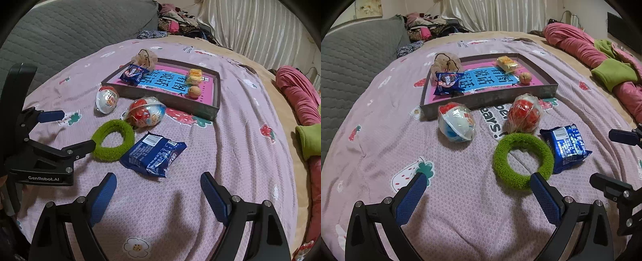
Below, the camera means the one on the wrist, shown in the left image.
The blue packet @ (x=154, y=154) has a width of 5.6 cm.
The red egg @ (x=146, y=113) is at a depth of 19.1 cm.
